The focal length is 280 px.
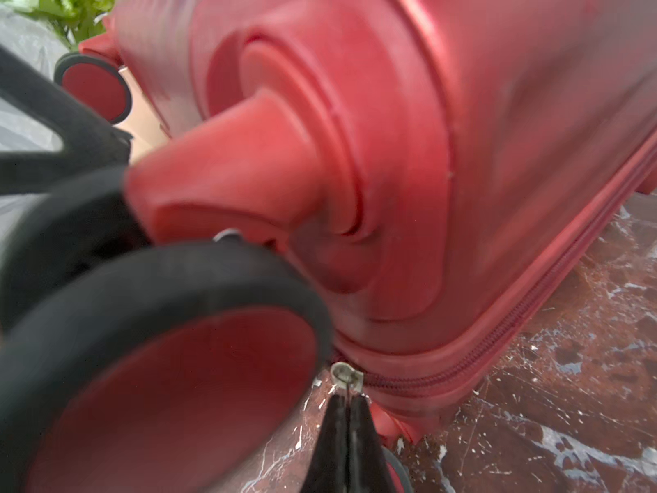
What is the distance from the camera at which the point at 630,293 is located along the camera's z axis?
22.4 cm

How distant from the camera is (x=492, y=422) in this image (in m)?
0.192

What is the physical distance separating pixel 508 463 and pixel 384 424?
0.086m

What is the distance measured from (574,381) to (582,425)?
0.092ft

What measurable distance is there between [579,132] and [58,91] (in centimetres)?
13.6

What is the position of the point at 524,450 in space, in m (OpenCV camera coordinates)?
(0.133, 0.129, 0.178)

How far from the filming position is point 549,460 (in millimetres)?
172

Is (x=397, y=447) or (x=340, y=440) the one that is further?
(x=397, y=447)

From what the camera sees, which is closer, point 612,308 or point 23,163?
point 23,163

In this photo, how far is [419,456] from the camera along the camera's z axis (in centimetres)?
19.1

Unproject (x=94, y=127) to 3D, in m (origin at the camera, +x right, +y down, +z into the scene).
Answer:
(-0.067, -0.032, 0.084)

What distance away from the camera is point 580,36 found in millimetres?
51

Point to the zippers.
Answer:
(451,375)

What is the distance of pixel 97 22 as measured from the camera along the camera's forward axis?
16.21 inches

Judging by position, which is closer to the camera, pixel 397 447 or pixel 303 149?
pixel 303 149

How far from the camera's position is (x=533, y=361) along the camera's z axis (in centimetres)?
21.0

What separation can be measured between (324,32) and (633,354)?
0.299 meters

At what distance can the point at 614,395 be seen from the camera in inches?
7.24
